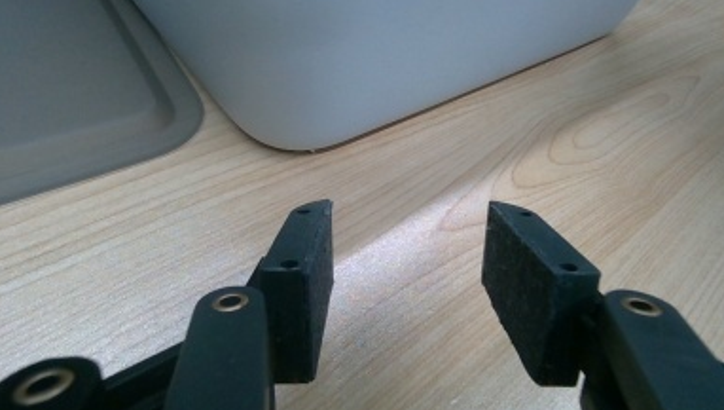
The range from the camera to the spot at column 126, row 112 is 6.3 in.
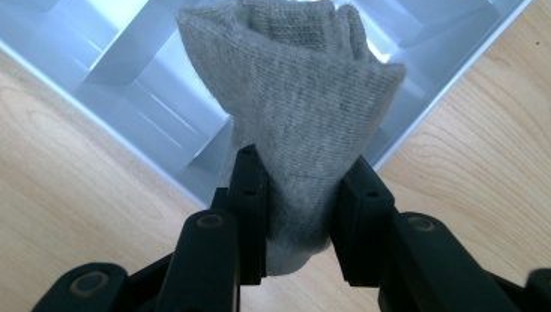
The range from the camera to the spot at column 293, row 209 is 3.4 in.
